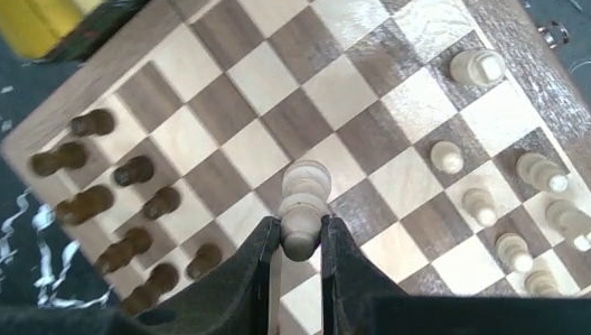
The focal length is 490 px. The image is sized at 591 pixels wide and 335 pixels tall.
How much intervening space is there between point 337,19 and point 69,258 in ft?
0.791

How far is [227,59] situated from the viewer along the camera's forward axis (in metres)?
0.267

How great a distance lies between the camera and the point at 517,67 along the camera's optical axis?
9.53 inches

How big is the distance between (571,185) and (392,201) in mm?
95

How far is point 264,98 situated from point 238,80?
1.7 centimetres

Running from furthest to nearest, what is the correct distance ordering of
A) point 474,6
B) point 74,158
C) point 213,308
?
point 74,158
point 474,6
point 213,308

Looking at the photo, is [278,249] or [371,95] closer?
[278,249]

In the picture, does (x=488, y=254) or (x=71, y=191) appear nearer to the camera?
(x=488, y=254)

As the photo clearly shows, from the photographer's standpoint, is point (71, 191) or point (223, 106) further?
point (71, 191)

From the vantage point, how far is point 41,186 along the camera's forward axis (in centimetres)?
30.5

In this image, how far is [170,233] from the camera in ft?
0.968

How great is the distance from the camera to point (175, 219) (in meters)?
0.293

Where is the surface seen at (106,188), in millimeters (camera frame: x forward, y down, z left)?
(295, 13, 111)

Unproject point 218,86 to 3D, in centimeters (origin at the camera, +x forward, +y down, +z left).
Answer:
(27.1, -4.4, 4.2)

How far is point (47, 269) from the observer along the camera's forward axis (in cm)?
34.6

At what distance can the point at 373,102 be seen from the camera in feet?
0.847

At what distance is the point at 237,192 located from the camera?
0.925 ft

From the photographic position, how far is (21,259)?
0.348 metres

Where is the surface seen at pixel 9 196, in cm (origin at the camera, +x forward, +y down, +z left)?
(33.9, 2.0, 19.3)

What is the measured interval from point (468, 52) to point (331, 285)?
188 millimetres

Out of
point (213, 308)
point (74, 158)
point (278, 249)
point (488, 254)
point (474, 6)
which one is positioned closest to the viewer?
point (213, 308)

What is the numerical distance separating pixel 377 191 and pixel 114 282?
6.89 inches

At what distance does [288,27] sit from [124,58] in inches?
3.70
